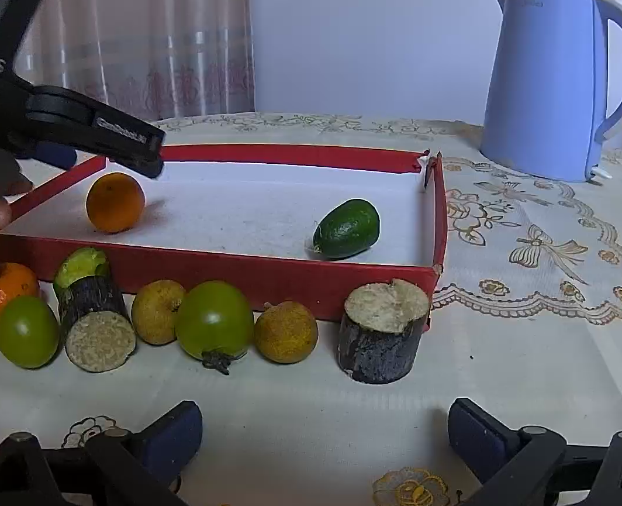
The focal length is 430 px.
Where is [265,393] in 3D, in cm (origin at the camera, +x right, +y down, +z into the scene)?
(-1.9, 5.6, 17.0)

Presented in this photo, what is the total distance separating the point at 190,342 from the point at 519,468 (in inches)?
5.59

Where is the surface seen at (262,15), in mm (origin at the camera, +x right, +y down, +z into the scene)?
(-156, -759, 1241)

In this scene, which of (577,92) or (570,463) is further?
(577,92)

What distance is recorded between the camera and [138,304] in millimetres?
189

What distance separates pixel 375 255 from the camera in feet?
0.87

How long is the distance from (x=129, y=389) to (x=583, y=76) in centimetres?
49.8

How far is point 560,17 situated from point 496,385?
1.356ft

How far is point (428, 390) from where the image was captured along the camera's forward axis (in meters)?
0.17

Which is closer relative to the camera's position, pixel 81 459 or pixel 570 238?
pixel 81 459

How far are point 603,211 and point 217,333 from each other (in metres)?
0.37

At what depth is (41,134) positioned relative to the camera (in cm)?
18.0

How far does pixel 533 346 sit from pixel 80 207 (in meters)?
0.36

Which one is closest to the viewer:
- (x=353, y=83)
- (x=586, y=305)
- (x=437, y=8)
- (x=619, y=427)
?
(x=619, y=427)

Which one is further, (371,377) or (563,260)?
(563,260)

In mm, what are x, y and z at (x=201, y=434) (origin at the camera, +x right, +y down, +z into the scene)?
(-41, 67, 150)

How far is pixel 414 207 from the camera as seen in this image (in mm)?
329

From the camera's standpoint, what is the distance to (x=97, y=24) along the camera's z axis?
2.935 feet

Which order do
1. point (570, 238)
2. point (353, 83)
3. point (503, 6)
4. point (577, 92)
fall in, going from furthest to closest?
point (353, 83)
point (503, 6)
point (577, 92)
point (570, 238)

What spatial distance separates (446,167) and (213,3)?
1.12m

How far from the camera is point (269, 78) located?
1.33 metres

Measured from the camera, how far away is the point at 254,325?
0.18 m

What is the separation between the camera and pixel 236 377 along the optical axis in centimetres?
17.8
